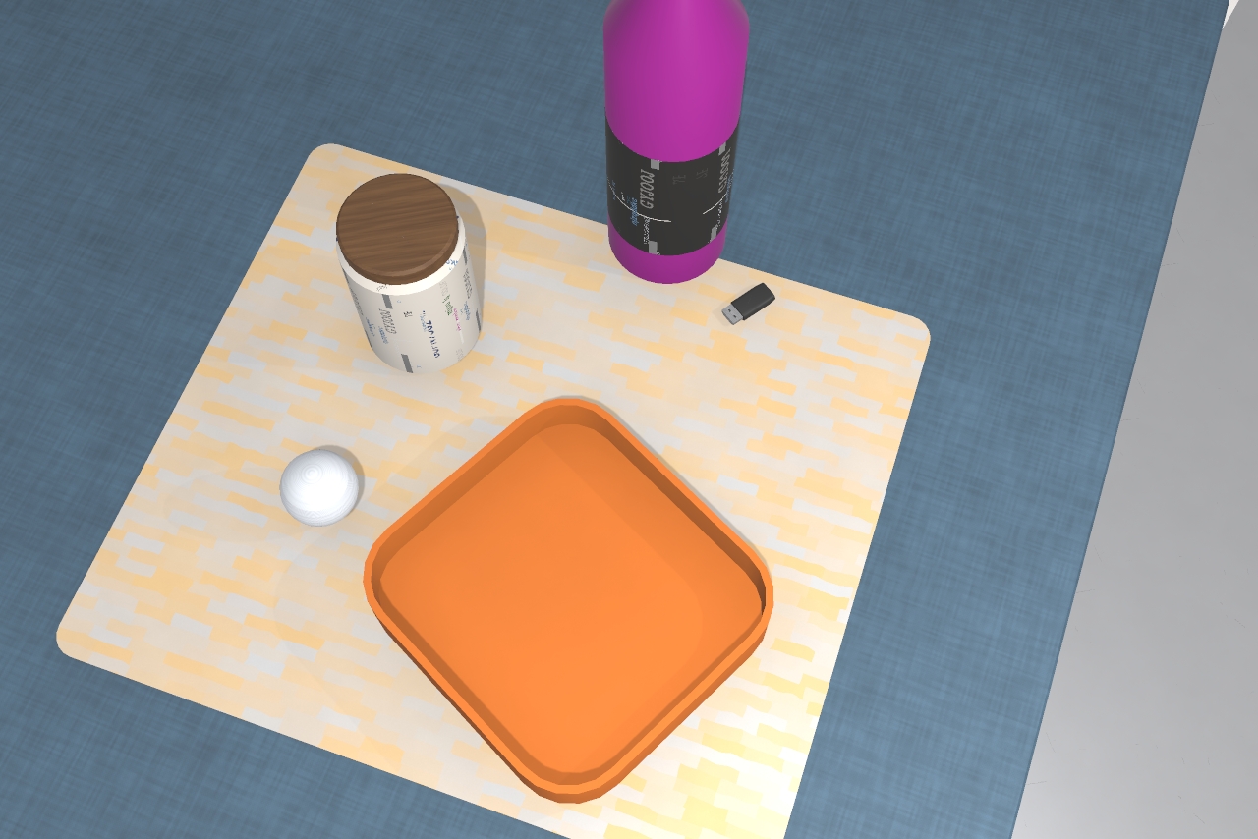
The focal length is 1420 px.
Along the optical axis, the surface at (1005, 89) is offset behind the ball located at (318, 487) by 0.194 m.
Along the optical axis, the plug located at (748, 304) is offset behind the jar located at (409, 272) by 0.139 m.
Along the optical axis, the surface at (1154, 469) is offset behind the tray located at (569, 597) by 0.999 m.
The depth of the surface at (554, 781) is 0.892 m.
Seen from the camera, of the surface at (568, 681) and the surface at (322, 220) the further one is the surface at (322, 220).
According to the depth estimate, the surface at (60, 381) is 1.013 m from the camera.
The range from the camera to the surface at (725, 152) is 0.923 m.
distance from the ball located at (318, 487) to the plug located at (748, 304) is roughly 0.333 m
